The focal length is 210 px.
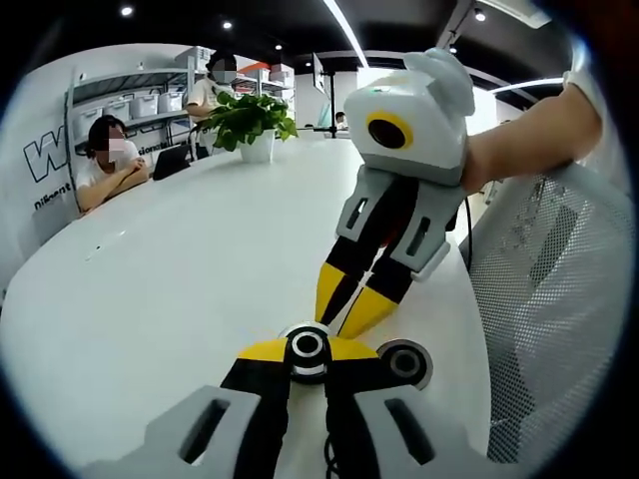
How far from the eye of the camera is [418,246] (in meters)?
0.122

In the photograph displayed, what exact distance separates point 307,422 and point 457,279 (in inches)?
8.03

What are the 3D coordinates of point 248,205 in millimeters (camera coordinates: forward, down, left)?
(374, -71, 124)

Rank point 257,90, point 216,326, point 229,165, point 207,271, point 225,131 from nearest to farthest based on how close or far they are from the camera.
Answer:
1. point 216,326
2. point 207,271
3. point 225,131
4. point 229,165
5. point 257,90

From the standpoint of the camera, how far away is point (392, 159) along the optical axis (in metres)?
0.120

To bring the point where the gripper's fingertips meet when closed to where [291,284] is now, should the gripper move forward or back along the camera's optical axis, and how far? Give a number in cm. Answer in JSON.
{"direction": "forward", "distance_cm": 8.2}

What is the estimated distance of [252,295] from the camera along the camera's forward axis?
7.26 inches

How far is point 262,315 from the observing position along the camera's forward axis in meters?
0.165

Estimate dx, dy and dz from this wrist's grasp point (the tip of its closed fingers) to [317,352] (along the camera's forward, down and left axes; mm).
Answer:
(1, 8, 2)

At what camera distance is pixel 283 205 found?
1.210 ft

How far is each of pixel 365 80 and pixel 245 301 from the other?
619.1 cm

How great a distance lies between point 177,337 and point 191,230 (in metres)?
0.205

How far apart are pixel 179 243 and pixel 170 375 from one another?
0.204m

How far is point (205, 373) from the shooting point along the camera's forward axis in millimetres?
114

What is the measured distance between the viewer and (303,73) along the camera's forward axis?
4544 millimetres

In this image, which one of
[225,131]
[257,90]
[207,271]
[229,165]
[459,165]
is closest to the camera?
[459,165]

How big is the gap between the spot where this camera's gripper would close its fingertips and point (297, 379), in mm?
31

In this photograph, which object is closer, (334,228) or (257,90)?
(334,228)

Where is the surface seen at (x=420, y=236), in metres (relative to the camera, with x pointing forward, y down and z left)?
(0.122, -0.005, -0.067)

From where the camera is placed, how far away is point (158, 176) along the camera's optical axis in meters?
0.705

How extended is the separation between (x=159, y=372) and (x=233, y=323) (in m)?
0.080

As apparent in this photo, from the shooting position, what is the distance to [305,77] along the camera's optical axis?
4.498 meters

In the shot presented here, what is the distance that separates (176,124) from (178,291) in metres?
3.067

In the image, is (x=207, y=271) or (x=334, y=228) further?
(x=334, y=228)

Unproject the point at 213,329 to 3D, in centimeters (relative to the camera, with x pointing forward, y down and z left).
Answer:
(14.9, 7.1, 8.4)

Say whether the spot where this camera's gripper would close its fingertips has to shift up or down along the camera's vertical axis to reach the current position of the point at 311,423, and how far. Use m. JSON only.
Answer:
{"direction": "down", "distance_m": 0.049}
